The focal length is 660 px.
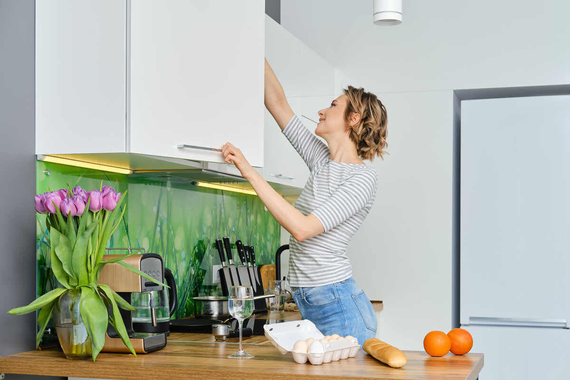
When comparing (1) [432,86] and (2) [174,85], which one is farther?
(1) [432,86]

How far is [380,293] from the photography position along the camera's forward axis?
3633mm

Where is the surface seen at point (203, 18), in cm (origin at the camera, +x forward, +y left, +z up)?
(194, 24, 51)

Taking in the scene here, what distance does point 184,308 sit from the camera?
8.74ft

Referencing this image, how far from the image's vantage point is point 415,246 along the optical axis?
3.60m

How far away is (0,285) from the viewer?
1665 millimetres

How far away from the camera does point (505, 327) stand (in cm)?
341

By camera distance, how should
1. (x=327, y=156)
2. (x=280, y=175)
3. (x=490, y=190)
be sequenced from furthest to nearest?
1. (x=490, y=190)
2. (x=280, y=175)
3. (x=327, y=156)

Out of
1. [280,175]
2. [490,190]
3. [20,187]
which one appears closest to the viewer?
[20,187]

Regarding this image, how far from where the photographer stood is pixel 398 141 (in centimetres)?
364

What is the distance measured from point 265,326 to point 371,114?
2.74 ft

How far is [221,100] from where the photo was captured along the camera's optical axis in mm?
2016

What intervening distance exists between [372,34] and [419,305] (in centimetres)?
153

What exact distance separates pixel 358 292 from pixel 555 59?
7.02 ft

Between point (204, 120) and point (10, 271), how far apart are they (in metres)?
0.67

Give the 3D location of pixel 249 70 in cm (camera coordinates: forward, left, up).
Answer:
(216, 12, 39)

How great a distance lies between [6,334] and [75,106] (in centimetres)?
61

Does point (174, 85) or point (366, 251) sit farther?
point (366, 251)

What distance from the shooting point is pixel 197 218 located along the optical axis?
2844 millimetres

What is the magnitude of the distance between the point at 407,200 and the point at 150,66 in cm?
218

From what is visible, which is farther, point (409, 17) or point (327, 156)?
point (409, 17)

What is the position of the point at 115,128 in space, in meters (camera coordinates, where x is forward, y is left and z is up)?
(1.66, 0.43, 0.15)

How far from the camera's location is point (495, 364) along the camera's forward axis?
3.40 metres
